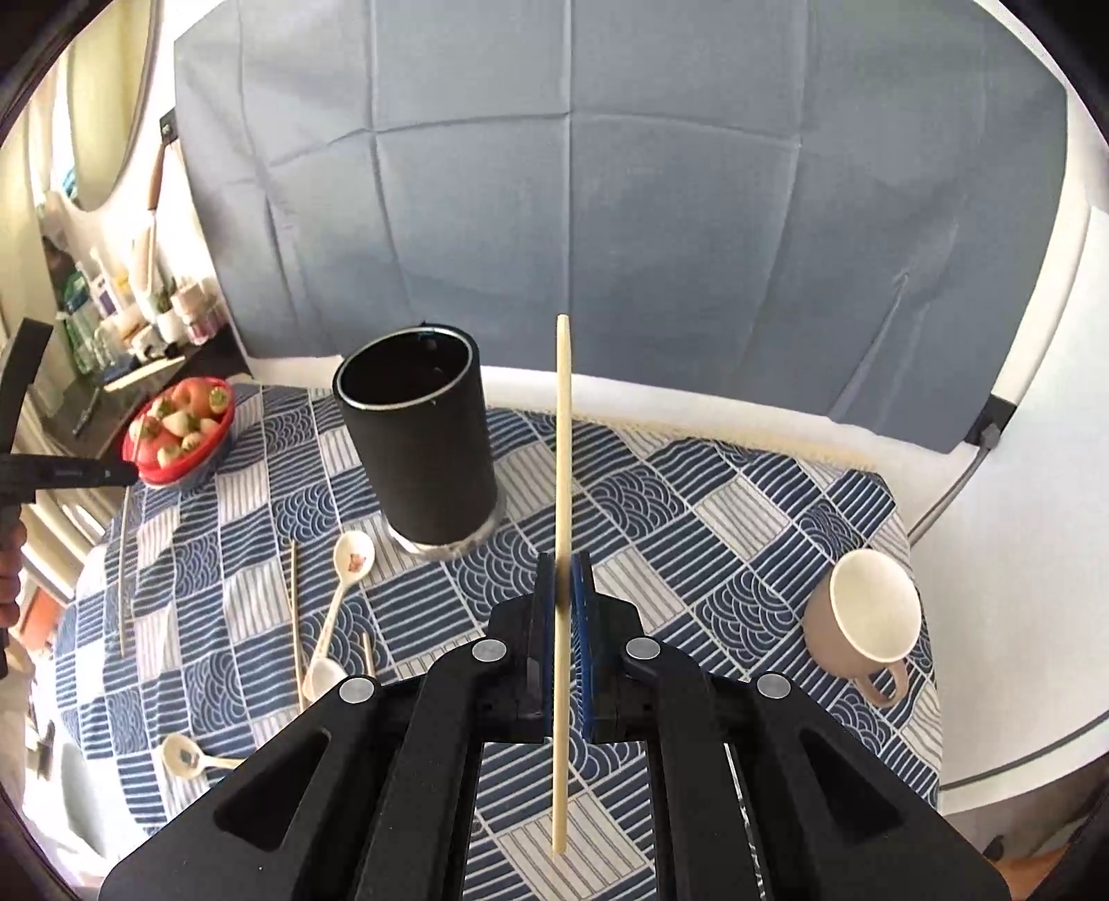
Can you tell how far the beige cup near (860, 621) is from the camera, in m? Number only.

0.271

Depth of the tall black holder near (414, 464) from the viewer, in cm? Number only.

28.0

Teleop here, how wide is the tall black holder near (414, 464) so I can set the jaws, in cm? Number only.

9.6

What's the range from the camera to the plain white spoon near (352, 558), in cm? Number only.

34.6

